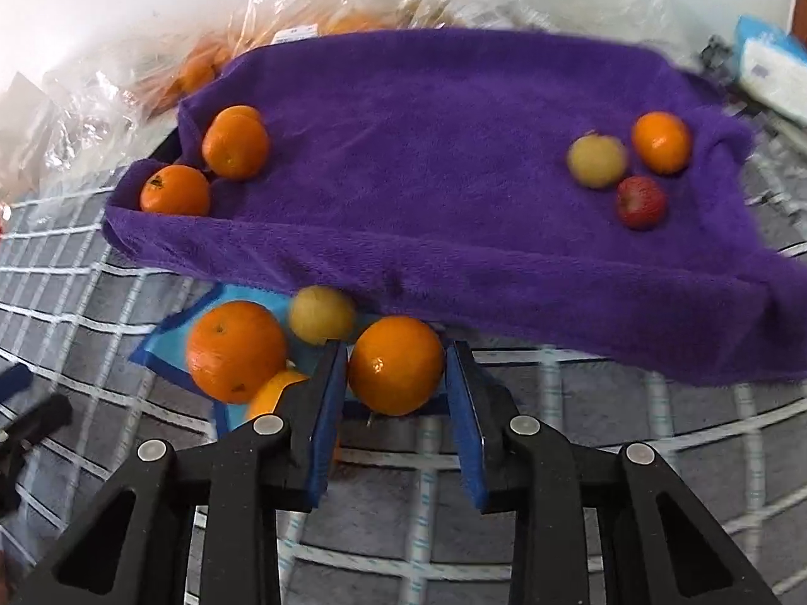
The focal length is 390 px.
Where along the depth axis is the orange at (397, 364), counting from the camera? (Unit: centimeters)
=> The camera is 10.0 centimeters from the orange at (397, 364).
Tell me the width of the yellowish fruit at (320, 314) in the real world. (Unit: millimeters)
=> 25 millimeters wide.
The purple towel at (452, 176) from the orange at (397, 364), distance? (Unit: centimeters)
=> Best guess: 11.7 centimeters.
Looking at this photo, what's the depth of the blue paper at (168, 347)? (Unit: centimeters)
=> Close to 15.7 centimeters.
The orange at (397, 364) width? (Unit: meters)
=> It measures about 0.029 meters.
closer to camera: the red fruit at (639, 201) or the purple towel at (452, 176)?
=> Going with the red fruit.
